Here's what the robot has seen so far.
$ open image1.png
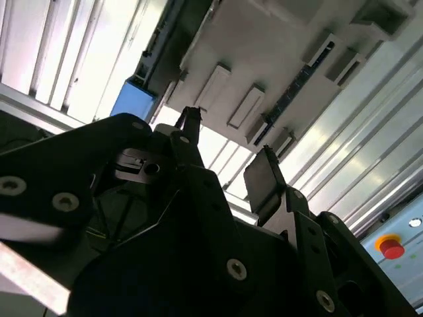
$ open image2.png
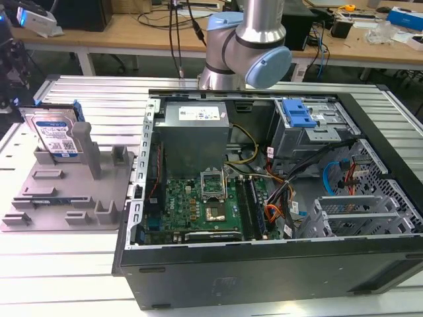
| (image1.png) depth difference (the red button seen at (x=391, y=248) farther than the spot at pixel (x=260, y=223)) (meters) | 0.252 |
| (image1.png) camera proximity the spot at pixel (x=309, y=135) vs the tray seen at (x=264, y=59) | tray seen at (x=264, y=59) |
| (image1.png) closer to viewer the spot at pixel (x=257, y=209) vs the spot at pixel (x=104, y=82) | spot at pixel (x=257, y=209) |
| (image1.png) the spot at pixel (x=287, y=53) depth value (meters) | 0.285 |
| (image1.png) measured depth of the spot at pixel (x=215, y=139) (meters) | 0.350 |
